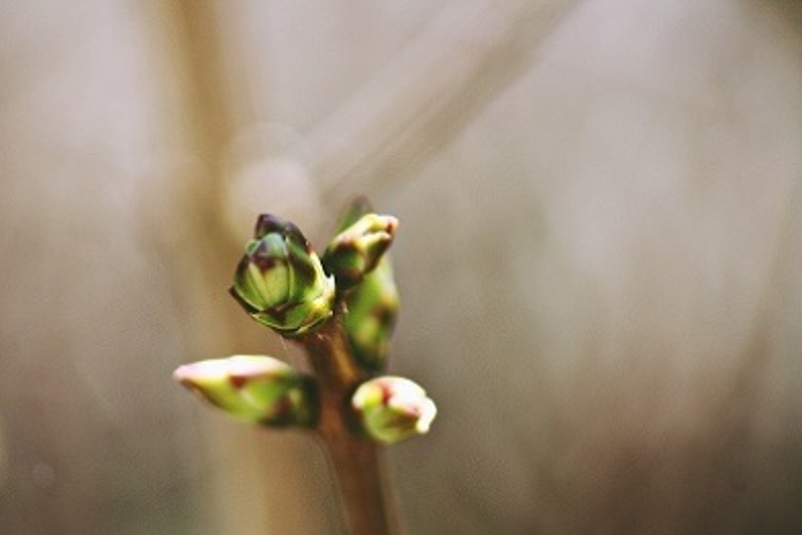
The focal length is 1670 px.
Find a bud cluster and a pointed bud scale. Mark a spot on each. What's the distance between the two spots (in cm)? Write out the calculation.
Bud cluster: pixel (307, 309), depth ≈ 10.2 cm
Pointed bud scale: pixel (254, 388), depth ≈ 11.2 cm
Difference across the image ≈ 0.6 cm
Depth difference = 11.2 − 10.2 = 1.0 cm
Distance = √(difference across the image² + depth difference²) = √(0.6² + 1.0²) = 1.2 cm
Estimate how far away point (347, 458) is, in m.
0.111
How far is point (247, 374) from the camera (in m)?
0.112
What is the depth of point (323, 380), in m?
0.111
